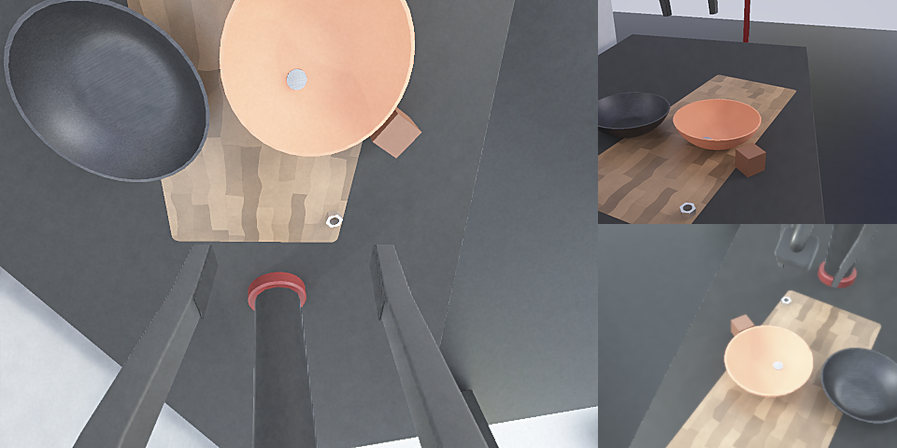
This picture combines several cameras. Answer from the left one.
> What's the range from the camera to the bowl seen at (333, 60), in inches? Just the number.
12.1
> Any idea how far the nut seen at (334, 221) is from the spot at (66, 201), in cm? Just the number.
31.9
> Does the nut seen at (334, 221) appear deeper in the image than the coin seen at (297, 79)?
yes
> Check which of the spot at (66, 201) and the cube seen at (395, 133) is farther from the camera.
spot at (66, 201)
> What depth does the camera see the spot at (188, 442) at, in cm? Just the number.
96.9
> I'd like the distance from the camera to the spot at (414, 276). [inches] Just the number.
21.4
